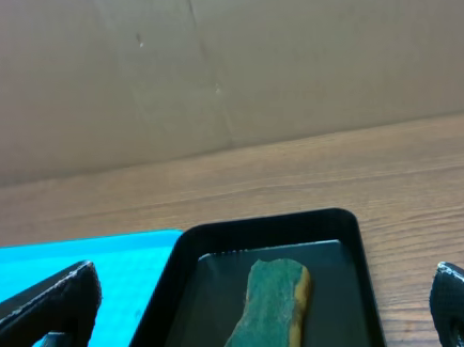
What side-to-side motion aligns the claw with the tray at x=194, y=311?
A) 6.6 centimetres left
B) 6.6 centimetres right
A
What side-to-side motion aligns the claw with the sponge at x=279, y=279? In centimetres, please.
1.3 centimetres right
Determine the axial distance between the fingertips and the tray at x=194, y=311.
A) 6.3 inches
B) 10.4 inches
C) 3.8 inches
A
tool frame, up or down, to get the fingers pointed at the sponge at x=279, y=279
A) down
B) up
A
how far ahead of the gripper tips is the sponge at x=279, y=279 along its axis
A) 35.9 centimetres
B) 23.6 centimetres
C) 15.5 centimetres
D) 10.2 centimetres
C
